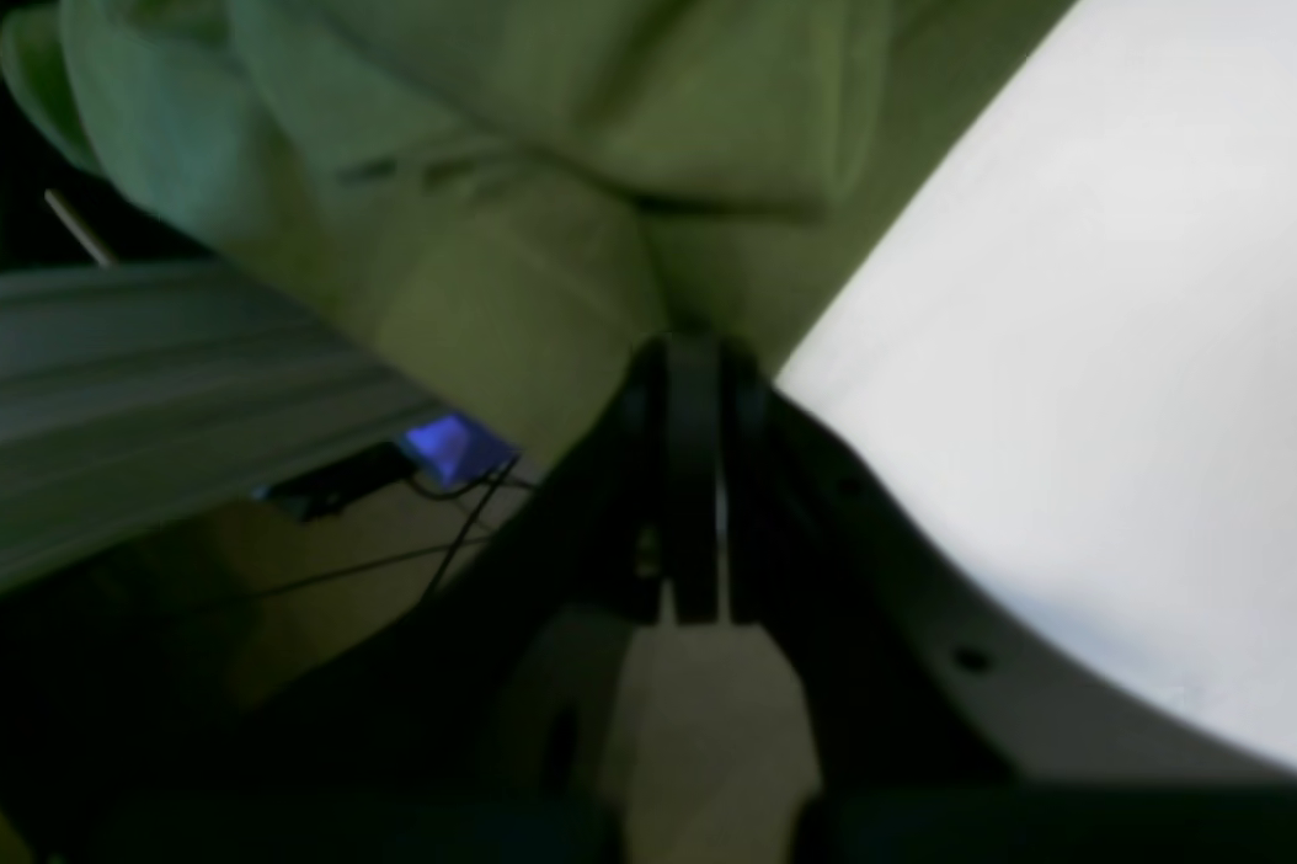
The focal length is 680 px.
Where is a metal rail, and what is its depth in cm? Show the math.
Pixel: (108, 347)
Edges: (86, 268), (186, 516)
Span in pixels = sqrt((186 - 86)^2 + (516 - 268)^2) = 267 px
True span ≈ 7.5 cm
Distance from the camera = focal length * true span / span in pixels = 680 * 7.5 / 267 = 19.1 cm
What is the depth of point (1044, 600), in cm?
16.2
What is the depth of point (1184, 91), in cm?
12.7
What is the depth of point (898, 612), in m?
0.062
